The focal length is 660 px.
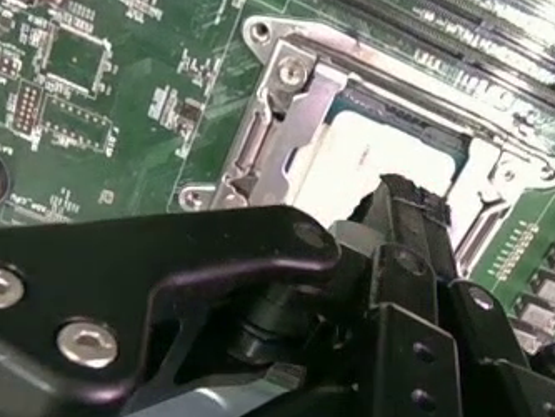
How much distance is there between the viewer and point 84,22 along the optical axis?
195 mm

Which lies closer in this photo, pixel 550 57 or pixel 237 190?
pixel 550 57

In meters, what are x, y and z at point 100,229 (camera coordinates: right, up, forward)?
(-0.023, -0.003, 0.089)

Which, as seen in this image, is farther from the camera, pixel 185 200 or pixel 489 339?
pixel 185 200

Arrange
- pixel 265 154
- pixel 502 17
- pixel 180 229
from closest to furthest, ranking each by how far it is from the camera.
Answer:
pixel 180 229 → pixel 502 17 → pixel 265 154

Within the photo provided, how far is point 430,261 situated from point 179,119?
102 mm

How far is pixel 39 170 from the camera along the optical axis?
216mm

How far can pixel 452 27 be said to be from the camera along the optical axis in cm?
17.9

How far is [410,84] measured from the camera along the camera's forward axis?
186mm

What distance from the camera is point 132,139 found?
207mm

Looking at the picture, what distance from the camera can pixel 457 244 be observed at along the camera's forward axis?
0.662 ft

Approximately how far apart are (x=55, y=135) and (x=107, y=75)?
0.086 ft

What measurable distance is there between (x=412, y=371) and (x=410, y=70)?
4.69 inches

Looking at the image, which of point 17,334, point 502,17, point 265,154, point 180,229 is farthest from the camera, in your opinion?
point 265,154

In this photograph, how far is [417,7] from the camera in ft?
0.585

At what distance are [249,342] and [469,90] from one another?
113mm

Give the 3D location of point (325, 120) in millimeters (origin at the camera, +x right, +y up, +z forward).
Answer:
(14, 25, 190)

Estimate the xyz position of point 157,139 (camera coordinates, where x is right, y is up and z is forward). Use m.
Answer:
(-0.035, 0.020, 0.206)

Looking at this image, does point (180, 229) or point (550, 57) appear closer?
point (180, 229)

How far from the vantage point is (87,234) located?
8.7 cm

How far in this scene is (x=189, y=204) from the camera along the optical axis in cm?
21.3

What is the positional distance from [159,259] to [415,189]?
0.082 m

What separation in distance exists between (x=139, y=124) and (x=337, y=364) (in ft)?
0.417
